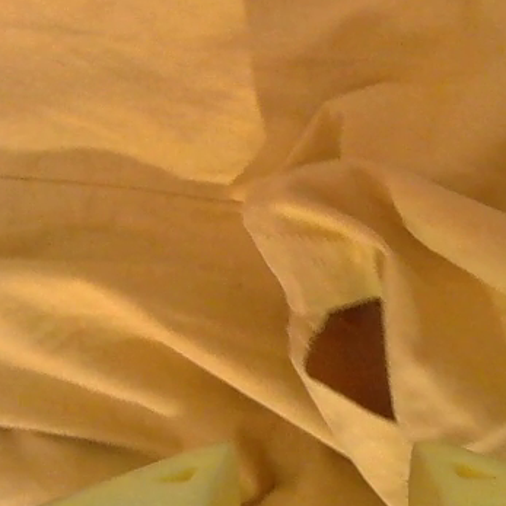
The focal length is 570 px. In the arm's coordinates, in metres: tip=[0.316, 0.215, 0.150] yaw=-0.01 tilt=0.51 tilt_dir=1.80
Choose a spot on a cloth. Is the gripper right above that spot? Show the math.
Cloth: pixel (318, 190)
Going straight down, the gripper lands at: (359, 378)
Error right in the picture ≈ -0.010 m
Error up in the picture ≈ 0.057 m
Picture right, in the arm's axes = (cos(yaw), sin(yaw)) = (cos(-0.01), sin(-0.01)) = (1.000, -0.010)
Picture up, in the arm's axes = (-sin(yaw), cos(yaw)) = (0.010, 1.000)
Move = error right × picture right + error up × picture up = -0.010 × (1.000, -0.010) + 0.057 × (0.010, 1.000) = (-0.009, 0.057) m
Target = tip + move = (0.316, 0.215) + (-0.009, 0.057) = (0.307, 0.272) m
Length of the move = √((-0.009)² + 0.057²) = 0.058 m
Lined up (within 0.02 m)? 0.058 ≥ 0.02, so no
